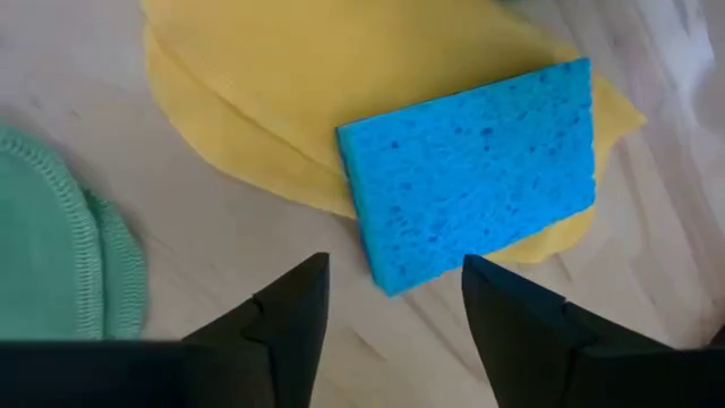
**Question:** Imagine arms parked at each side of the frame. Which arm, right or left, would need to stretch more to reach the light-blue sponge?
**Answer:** Left.

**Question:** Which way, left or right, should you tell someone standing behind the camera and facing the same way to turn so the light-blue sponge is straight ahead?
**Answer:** Right.

